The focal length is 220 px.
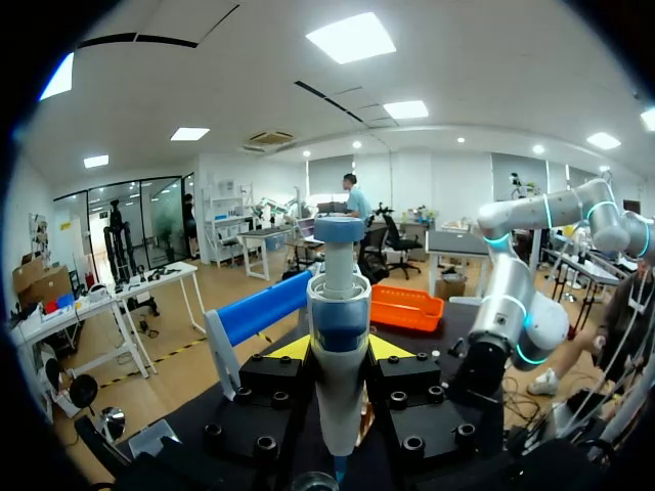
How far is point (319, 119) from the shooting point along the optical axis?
313.1cm

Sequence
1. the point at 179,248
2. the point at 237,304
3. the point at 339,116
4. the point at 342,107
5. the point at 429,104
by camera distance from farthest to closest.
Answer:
the point at 179,248 > the point at 339,116 > the point at 342,107 > the point at 429,104 > the point at 237,304

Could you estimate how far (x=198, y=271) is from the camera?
3.869 meters

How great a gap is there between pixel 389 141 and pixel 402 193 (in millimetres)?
1350

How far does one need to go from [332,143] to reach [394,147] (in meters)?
1.541

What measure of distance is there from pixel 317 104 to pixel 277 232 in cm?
209.7

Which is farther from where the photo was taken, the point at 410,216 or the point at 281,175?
the point at 281,175

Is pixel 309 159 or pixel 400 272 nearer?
pixel 400 272

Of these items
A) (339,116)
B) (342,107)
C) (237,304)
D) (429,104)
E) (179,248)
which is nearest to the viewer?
(237,304)

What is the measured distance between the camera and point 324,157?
5.788m

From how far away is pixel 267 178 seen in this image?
5426 mm

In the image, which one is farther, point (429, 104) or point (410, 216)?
point (410, 216)

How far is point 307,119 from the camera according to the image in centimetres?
308.9

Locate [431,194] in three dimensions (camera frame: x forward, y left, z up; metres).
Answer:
(4.718, -2.237, 1.456)

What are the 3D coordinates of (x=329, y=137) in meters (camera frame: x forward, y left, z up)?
(4.021, 0.180, 2.444)

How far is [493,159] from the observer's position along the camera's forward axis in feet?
12.587

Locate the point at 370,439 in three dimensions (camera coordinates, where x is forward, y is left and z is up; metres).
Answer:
(0.315, -0.066, -0.367)

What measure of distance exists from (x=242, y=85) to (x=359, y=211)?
2246mm

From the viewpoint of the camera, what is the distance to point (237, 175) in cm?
469.1

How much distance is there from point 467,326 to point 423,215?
148.66 inches

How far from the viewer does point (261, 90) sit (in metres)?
1.935

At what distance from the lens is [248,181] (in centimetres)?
495.4

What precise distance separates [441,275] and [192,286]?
3.769 metres
